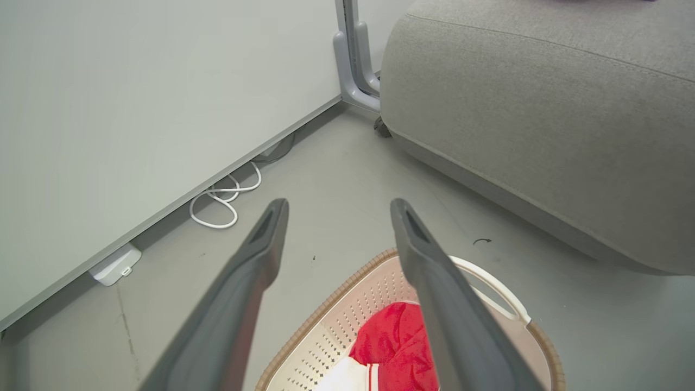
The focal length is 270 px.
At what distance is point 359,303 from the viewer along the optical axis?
1.218 ft

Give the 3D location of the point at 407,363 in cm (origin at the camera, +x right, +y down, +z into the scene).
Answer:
(8.1, 23.6, 35.2)

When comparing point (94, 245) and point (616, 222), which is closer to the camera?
point (616, 222)

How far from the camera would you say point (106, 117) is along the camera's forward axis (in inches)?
16.91

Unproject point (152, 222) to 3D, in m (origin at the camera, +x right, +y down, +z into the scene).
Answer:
(-0.429, 0.077, 0.573)

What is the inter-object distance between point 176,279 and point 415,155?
1.904 feet

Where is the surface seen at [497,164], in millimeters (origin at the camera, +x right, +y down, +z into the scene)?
(237, -37, 419)

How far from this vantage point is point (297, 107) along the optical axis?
694mm

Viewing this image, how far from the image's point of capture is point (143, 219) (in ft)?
1.824

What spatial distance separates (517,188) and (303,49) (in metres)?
0.539

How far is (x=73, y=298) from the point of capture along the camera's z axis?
54.9 cm

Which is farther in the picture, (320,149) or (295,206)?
(320,149)

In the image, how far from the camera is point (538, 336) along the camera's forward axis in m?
0.267

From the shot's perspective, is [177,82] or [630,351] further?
[177,82]

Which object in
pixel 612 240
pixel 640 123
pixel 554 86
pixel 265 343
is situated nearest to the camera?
pixel 640 123

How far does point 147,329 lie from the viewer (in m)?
0.486

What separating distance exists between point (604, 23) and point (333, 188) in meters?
0.529

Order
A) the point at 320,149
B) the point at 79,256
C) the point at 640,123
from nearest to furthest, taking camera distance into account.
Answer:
the point at 640,123 → the point at 79,256 → the point at 320,149

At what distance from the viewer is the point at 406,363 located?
35.2 centimetres

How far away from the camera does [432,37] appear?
1.337ft

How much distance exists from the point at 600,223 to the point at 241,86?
661 millimetres

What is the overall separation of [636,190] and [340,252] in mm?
443

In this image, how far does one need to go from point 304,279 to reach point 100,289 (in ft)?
1.519
